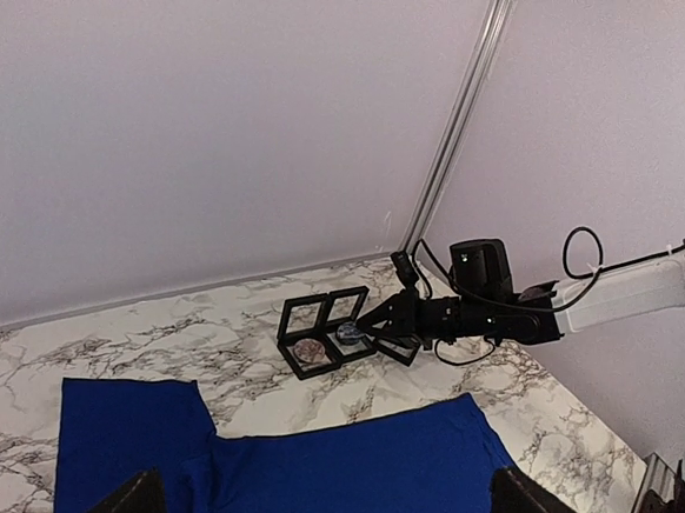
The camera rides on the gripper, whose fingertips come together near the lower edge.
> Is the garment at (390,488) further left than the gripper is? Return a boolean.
False
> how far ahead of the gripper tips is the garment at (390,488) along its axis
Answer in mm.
Around 216 millimetres to go.
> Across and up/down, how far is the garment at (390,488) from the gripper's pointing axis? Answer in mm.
Move the gripper 74 millimetres right and 289 millimetres down.
